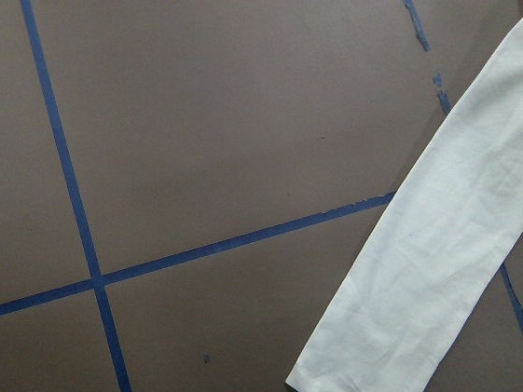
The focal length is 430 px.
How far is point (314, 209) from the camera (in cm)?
43.9
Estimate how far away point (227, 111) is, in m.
0.445
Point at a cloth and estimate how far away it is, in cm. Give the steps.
Location: (428, 260)
Opposite edges: (394, 198), (501, 261)
Size in pixels = sqrt((501 - 394)^2 + (261 - 198)^2) = 124 px
True size ≈ 13.0 cm
Distance from the camera = focal length * true size / size in pixels = 430 * 13.0 / 124 = 45.1 cm
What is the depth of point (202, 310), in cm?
41.5
